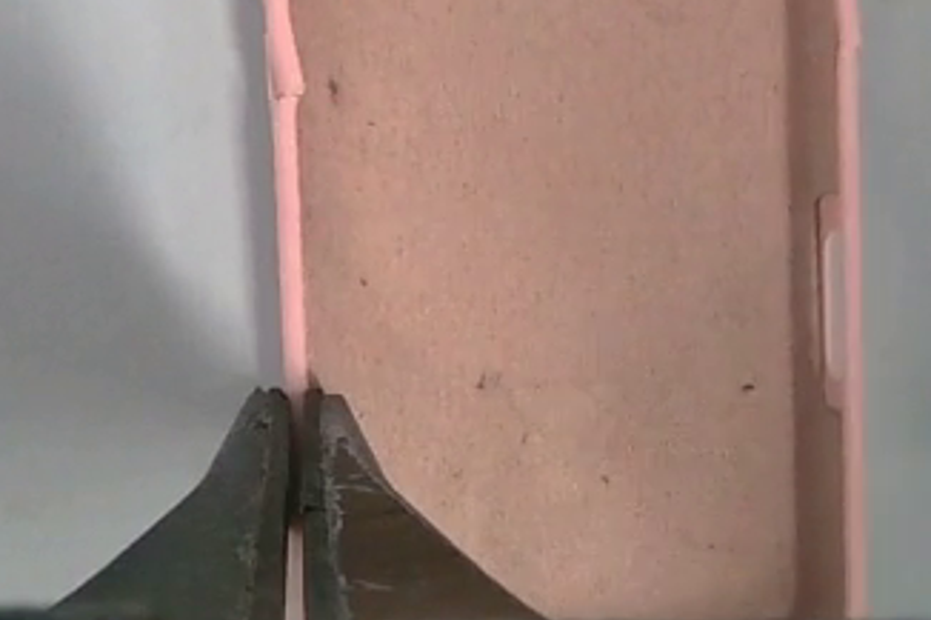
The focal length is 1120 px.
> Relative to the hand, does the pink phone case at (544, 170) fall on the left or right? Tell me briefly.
Confirmed: right.
